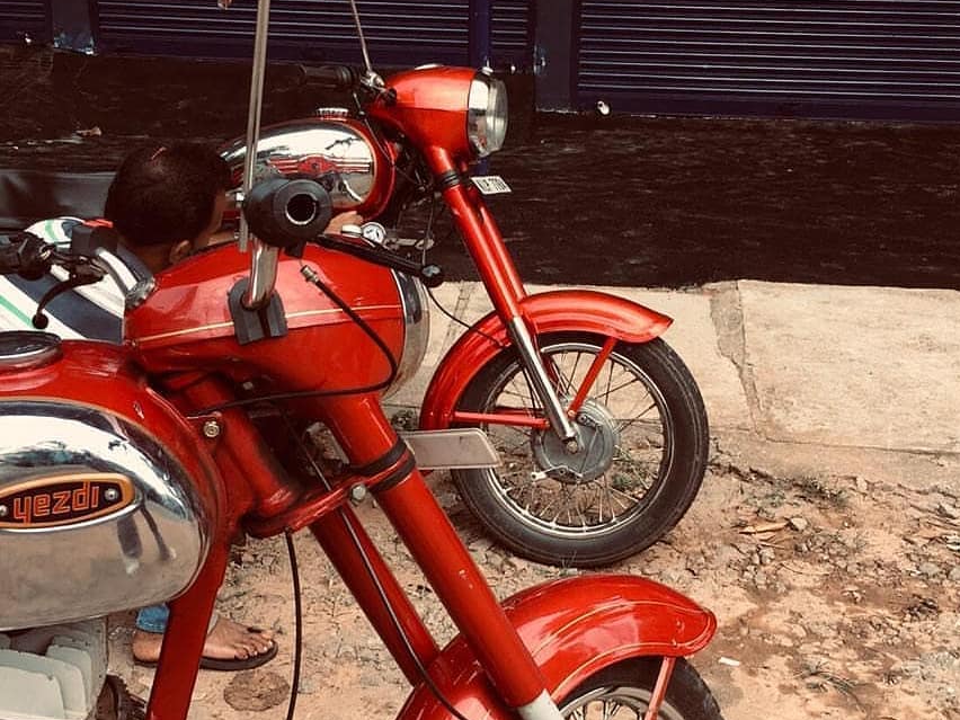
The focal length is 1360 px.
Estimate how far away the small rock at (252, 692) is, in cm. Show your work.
Edges: (223, 698), (288, 681)
Actual size ≈ 16.2 cm
Size in pixels = √((288 − 223)² + (698 − 681)²) = 67 px
Distance = focal length × actual size / size in pixels = 1360 × 16.2 / 67 = 328.8 cm
